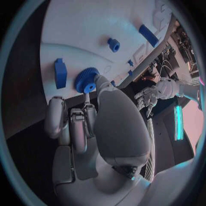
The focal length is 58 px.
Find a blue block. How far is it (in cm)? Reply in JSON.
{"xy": [60, 73], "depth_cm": 4.9}
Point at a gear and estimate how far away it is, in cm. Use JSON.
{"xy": [87, 80], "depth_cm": 11.0}
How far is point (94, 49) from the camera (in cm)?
6.9
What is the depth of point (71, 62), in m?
0.071
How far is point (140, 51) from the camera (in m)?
0.139
